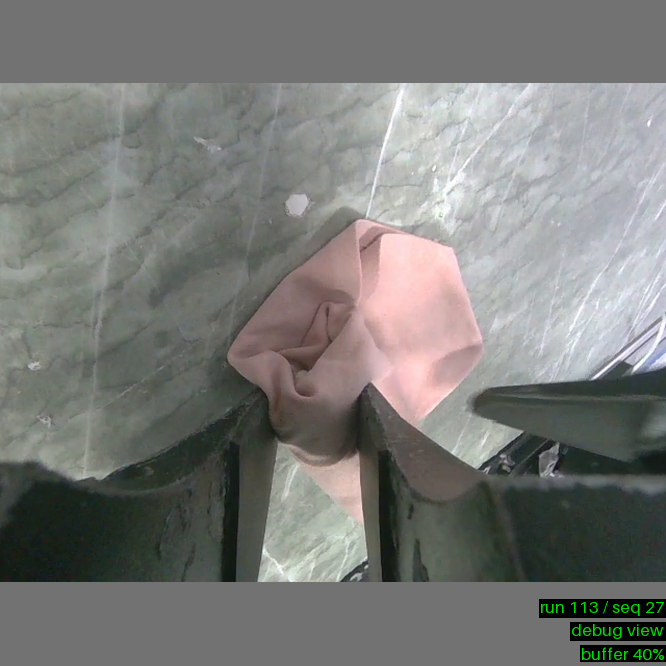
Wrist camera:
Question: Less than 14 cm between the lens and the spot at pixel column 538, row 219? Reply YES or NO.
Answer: NO

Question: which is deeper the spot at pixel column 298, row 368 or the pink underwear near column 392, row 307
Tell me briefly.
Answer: My answer is the pink underwear near column 392, row 307.

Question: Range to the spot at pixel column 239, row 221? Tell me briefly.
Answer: The spot at pixel column 239, row 221 sits about 12 cm away.

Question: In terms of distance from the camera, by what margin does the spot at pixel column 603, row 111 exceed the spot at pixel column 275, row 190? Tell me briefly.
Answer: Roughly 8 cm farther from the camera.

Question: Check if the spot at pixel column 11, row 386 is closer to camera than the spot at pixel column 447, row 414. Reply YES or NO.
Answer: YES

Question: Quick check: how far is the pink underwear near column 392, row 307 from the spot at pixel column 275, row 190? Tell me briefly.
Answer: The distance is about 6 cm.

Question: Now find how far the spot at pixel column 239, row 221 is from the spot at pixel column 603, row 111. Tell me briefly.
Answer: roughly 19 cm

